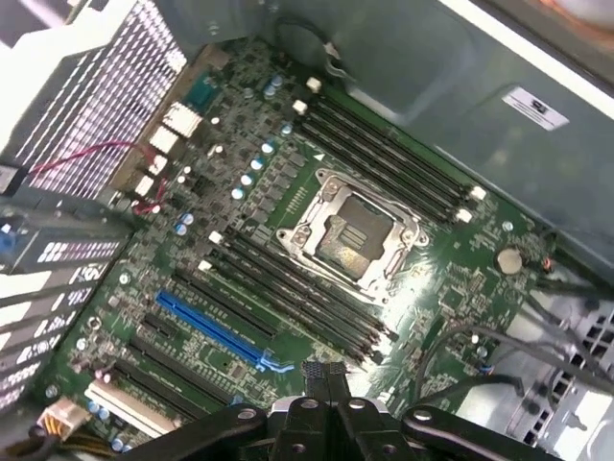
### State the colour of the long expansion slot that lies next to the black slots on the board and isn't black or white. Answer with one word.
blue

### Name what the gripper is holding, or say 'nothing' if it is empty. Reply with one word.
nothing

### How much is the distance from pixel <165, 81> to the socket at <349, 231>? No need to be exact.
17 cm

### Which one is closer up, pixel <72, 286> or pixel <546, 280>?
pixel <72, 286>

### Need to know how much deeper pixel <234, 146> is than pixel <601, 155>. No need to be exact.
10 cm

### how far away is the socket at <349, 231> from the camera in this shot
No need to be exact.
29 cm

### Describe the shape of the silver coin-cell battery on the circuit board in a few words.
round and flat

